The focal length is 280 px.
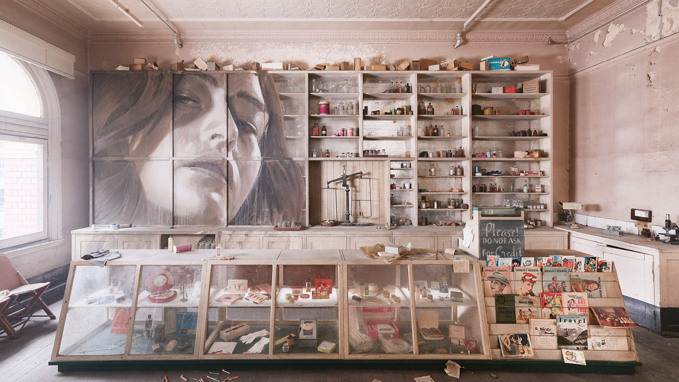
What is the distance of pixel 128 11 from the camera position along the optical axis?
3.78 meters

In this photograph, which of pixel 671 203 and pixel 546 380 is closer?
pixel 546 380

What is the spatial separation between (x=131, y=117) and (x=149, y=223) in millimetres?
1685

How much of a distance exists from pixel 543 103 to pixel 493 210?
334cm

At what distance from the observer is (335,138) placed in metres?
4.65

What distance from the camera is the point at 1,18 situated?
338 centimetres

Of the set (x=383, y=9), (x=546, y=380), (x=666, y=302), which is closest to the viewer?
(x=546, y=380)

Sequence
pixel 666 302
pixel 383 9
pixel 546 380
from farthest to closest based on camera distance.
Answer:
pixel 383 9 > pixel 666 302 > pixel 546 380

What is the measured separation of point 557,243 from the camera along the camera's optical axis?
165 inches

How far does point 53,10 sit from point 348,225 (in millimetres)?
5220

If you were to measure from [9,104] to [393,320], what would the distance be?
17.1 feet

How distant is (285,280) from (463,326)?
158 cm

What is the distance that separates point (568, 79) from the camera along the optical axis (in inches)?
187

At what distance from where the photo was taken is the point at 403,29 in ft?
15.3

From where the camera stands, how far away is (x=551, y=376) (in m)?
2.27

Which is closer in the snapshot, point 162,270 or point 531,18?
point 162,270

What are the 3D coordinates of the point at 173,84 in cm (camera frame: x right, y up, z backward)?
(-259, 166, -443)

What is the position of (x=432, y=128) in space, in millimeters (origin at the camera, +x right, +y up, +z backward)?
(1527, 1027, -4668)

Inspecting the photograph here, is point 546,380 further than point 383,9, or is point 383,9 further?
point 383,9

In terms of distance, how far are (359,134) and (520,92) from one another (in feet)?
8.87

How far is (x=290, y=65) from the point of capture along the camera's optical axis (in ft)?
14.5

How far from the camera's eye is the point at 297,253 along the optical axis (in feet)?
8.83

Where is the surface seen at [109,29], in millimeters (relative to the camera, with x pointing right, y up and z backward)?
(-3747, 2628, -4629)
